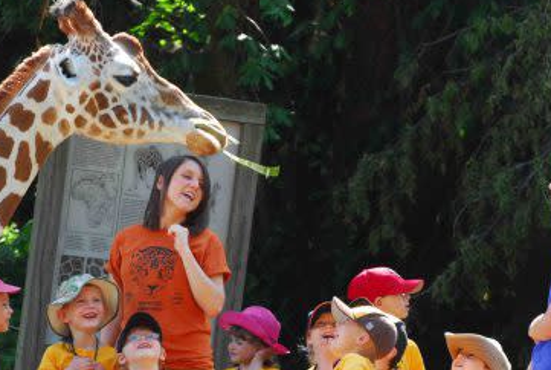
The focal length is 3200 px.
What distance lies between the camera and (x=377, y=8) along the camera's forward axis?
937 inches

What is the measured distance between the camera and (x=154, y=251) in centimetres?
1459

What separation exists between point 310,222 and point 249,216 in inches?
293

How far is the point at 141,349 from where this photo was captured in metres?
13.9

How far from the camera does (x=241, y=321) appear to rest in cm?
1579

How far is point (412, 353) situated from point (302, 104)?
30.4 feet

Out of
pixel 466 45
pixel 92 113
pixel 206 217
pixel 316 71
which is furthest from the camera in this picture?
pixel 316 71

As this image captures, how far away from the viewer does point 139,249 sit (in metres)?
14.6

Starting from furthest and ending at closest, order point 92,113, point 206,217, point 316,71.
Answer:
point 316,71, point 206,217, point 92,113

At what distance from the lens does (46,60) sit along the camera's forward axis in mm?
12932

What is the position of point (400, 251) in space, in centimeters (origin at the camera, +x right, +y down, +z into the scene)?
(86, 46, 2197)

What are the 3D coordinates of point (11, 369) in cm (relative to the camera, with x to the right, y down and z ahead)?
(-177, 123, 2141)

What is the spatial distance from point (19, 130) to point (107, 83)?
0.46m

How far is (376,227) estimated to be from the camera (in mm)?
22133

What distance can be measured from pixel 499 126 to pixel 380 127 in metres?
2.74

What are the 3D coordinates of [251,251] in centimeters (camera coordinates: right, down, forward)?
(-18, 50, 2406)

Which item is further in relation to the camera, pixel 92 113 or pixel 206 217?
pixel 206 217

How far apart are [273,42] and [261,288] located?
1896 mm

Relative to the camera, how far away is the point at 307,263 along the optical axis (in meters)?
24.4

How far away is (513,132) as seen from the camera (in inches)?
803

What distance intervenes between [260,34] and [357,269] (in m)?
2.14

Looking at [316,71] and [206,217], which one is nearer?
[206,217]

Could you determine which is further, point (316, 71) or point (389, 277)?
point (316, 71)
